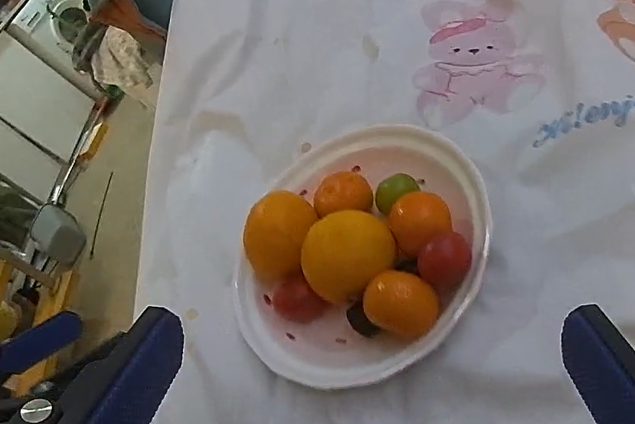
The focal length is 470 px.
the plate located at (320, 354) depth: 12 inches
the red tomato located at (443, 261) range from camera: 11 inches
